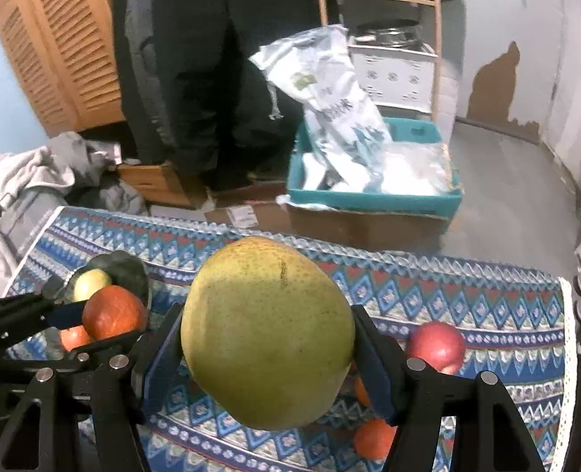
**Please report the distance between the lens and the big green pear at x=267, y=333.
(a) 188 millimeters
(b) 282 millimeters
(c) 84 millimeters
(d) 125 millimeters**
c

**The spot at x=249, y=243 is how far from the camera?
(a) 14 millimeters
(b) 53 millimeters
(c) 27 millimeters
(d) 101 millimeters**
d

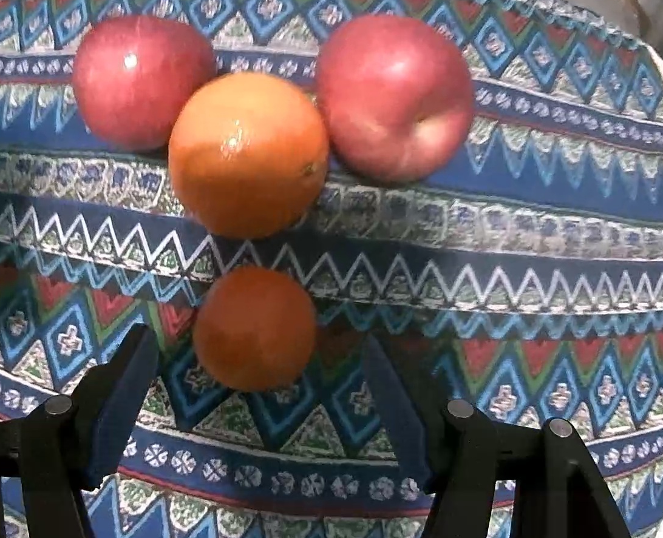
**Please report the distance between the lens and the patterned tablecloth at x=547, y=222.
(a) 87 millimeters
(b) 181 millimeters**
b

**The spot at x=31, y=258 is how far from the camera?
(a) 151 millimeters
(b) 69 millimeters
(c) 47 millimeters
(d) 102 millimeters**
a

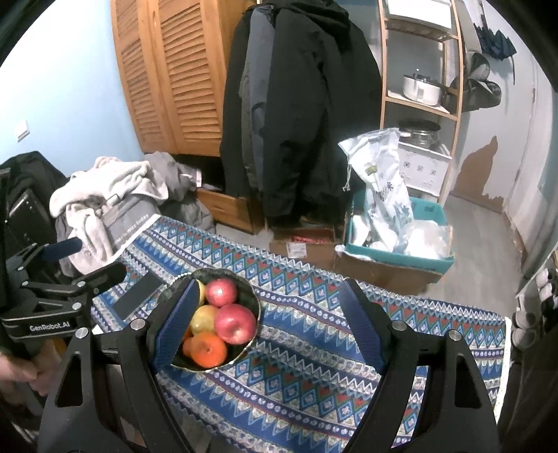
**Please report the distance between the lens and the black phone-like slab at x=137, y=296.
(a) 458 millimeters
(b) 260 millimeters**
a

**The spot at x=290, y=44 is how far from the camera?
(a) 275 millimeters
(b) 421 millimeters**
b

